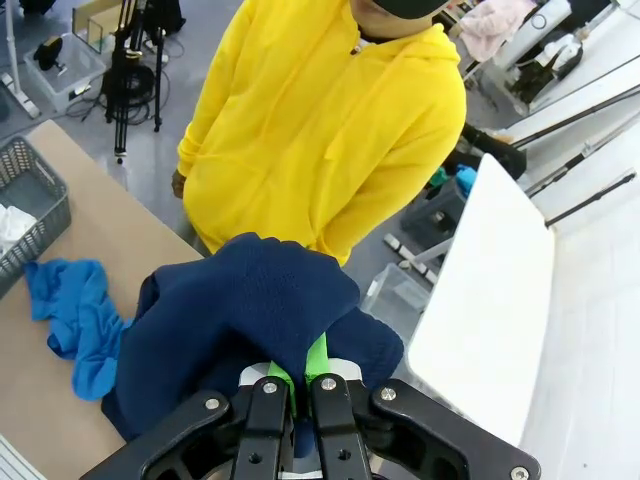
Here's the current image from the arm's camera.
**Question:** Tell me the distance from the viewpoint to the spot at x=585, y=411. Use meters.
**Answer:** 1.22

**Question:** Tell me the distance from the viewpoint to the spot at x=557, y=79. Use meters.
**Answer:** 3.97

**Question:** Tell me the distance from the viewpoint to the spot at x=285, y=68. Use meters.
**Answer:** 0.56

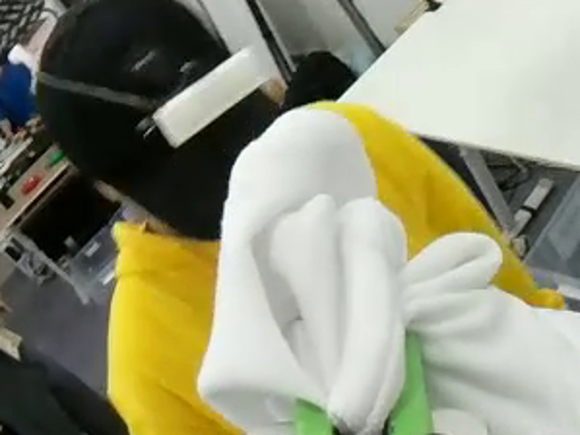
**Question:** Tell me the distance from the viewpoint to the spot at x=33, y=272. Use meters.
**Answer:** 4.89

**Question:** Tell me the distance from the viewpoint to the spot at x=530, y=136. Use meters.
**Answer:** 1.40

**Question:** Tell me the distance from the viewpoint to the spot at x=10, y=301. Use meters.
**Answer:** 5.13

